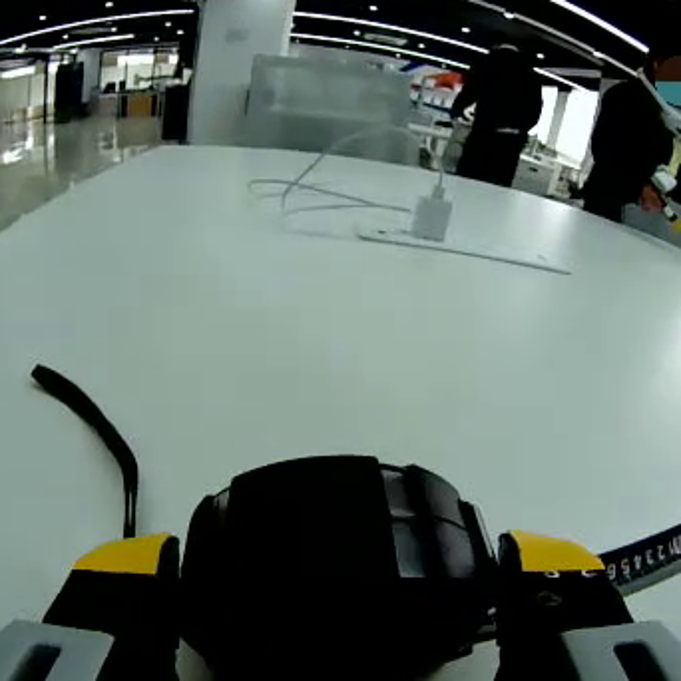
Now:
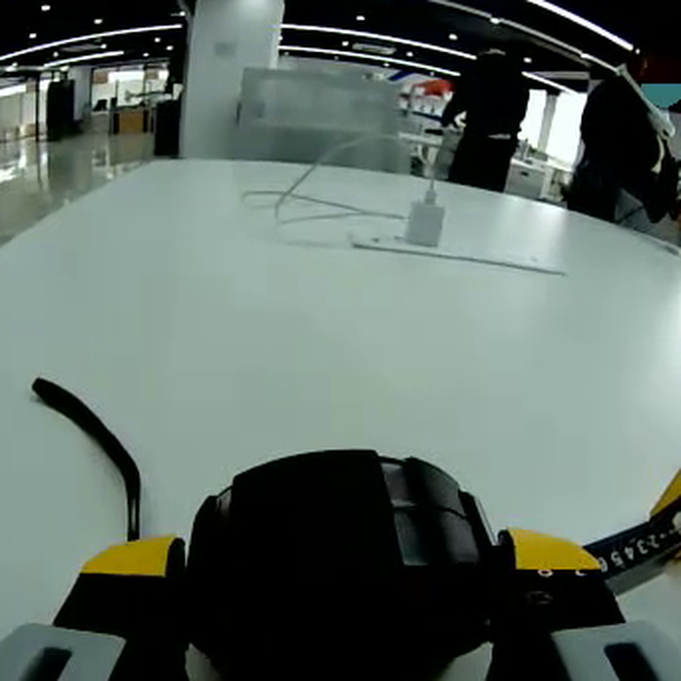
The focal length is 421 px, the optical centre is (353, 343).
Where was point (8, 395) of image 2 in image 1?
[7, 382]
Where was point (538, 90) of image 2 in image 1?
[550, 87]
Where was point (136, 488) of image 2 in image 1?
[133, 481]
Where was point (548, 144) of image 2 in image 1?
[557, 141]
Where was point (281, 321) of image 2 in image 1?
[284, 314]
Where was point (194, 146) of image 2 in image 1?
[201, 132]
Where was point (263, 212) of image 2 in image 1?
[269, 200]
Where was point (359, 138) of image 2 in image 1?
[368, 128]
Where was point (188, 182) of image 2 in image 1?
[194, 168]
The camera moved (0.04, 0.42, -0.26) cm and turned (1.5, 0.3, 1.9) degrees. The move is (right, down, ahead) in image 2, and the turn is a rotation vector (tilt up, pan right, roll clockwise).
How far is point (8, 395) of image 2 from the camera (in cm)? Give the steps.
In image 1: (7, 382)
Lens distortion: too large to triangulate
Depth by eye ~ 19.4 cm
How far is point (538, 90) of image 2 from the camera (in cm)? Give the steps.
In image 1: (550, 87)
Lens distortion: too large to triangulate
Depth by eye ~ 499.0 cm
